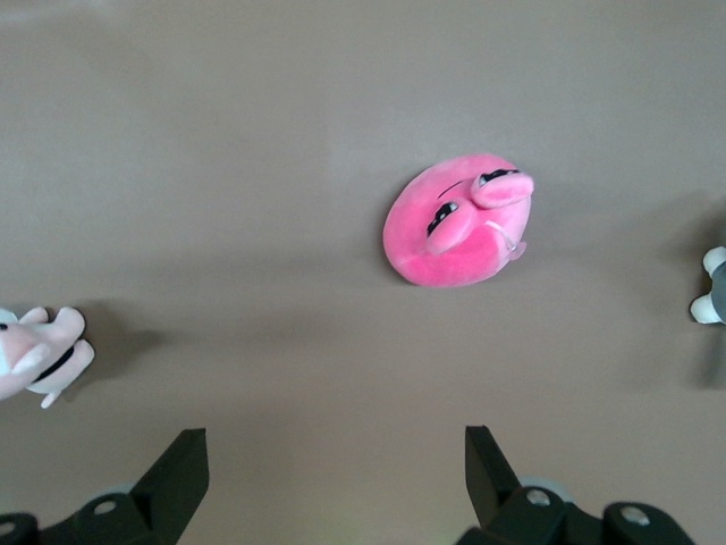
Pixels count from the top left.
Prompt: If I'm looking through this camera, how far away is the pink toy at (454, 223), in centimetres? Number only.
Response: 45.1

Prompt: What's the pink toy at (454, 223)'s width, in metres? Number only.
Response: 0.173

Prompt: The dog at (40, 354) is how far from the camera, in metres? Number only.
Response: 0.525

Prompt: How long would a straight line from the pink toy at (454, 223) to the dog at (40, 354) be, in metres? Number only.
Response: 0.512

